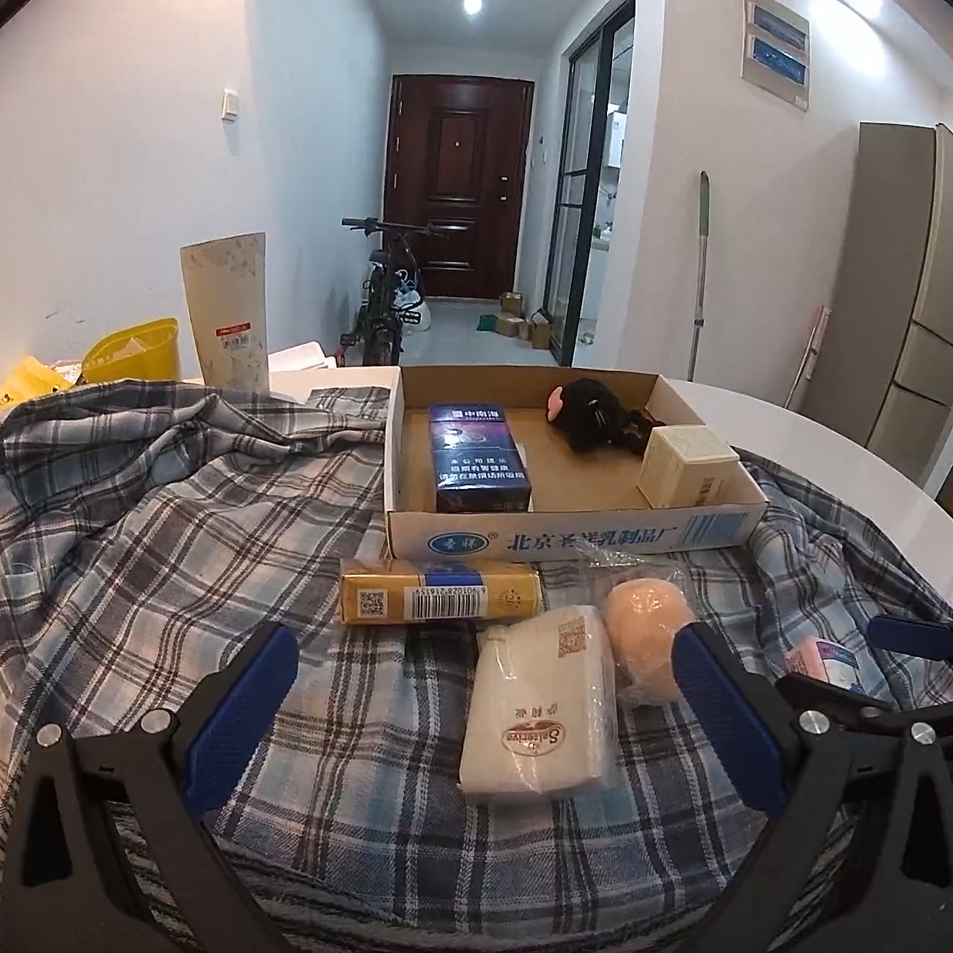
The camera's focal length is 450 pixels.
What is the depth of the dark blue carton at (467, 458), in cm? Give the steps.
Physical size ≈ 5.1 cm
Opposite edges: (431, 459), (521, 457)
Apparent size = √((521 - 431)² + (459 - 457)²) = 90 px
Depth = focal length · physical size / apparent size = 450 · 5.1 / 90 = 25.5 cm
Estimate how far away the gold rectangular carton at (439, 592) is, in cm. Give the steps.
Physical size ≈ 8.5 cm
Opposite edges: (339, 592), (542, 592)
Apparent size = 542 - 339 = 203 px
Depth = focal length · physical size / apparent size = 450 · 8.5 / 203 = 18.8 cm
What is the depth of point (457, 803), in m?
0.140
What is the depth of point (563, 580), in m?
0.246
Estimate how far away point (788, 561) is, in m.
0.237
